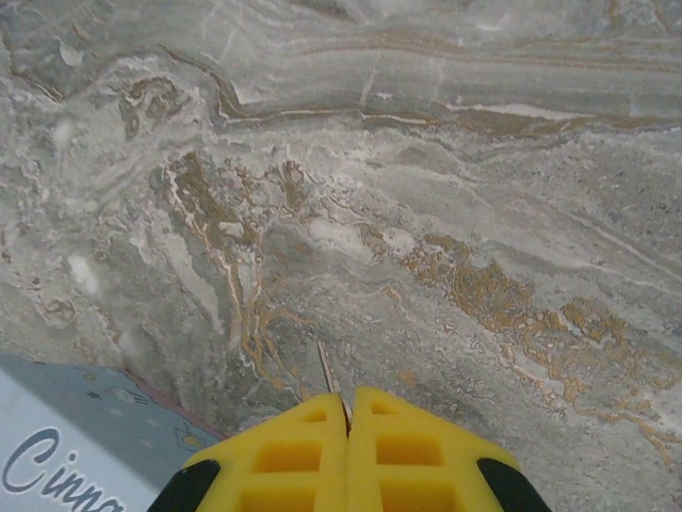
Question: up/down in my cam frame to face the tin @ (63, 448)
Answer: down

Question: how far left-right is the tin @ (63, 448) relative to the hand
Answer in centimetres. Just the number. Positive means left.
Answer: 9

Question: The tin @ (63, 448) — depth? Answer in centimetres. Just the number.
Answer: 13

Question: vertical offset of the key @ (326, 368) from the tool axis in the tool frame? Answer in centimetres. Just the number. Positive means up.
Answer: -6

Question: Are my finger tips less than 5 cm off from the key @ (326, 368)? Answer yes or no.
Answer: No

